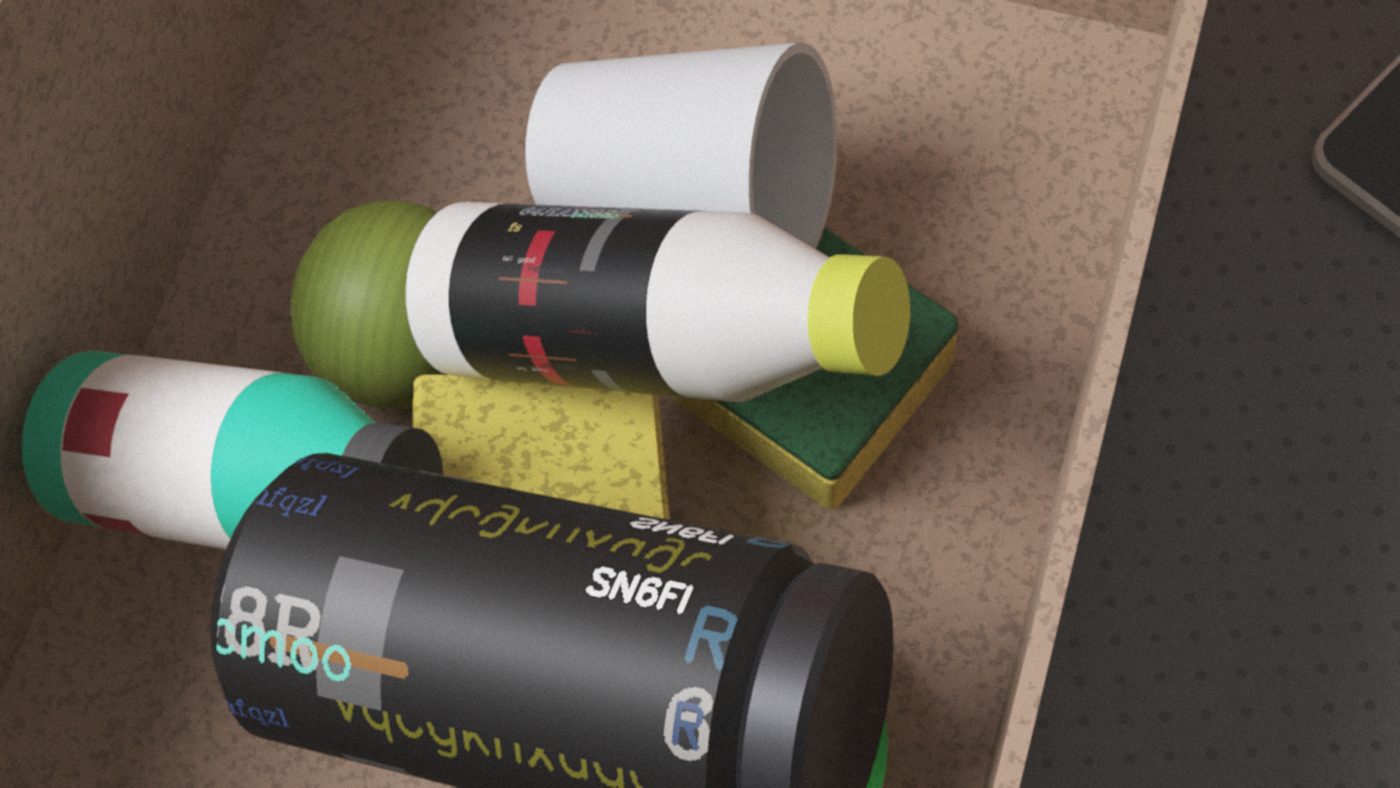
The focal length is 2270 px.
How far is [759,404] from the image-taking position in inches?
26.48

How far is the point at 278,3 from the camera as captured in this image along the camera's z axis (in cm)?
76.4

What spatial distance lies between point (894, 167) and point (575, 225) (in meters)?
0.165

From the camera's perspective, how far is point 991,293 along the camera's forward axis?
0.718 metres

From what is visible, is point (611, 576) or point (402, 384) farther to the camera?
point (402, 384)

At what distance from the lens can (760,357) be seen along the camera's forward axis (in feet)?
1.894

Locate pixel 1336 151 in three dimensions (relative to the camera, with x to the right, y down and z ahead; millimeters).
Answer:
(204, -78, 726)

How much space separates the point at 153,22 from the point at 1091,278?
0.299 m

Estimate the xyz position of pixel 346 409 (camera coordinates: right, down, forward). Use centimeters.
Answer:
(-9.5, 0.4, 61.2)

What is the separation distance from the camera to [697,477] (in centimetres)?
69.9

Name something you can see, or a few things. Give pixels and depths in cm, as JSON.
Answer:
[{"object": "bottle", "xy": [645, 301], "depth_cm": 58.3}, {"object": "cup", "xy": [691, 135], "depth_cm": 64.1}]

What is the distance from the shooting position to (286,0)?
770 mm

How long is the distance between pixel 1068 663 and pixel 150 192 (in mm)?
314

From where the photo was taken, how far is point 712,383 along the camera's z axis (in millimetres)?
585

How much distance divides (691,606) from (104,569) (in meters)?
0.274

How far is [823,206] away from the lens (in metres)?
0.690

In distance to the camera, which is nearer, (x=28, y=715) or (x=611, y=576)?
(x=611, y=576)

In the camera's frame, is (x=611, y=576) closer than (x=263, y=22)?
Yes
